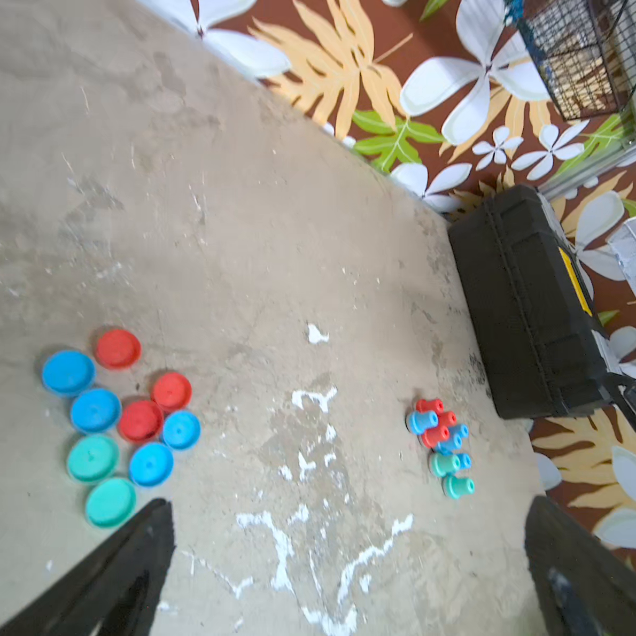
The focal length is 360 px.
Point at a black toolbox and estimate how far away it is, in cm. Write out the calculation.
Pixel: (541, 335)
Edges: (488, 198), (567, 415)
Apparent size = √((567 − 488)² + (415 − 198)²) = 231 px
True size ≈ 40.3 cm
Depth = focal length × true size / apparent size = 360 × 40.3 / 231 = 62.8 cm
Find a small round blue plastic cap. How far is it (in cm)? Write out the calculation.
Pixel: (67, 375)
Edges: (68, 350), (68, 396)
Apparent size = 396 − 350 = 46 px
True size ≈ 2.7 cm
Depth = focal length × true size / apparent size = 360 × 2.7 / 46 = 21.1 cm
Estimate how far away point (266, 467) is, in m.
0.299
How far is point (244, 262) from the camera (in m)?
0.357
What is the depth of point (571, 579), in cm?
7.7
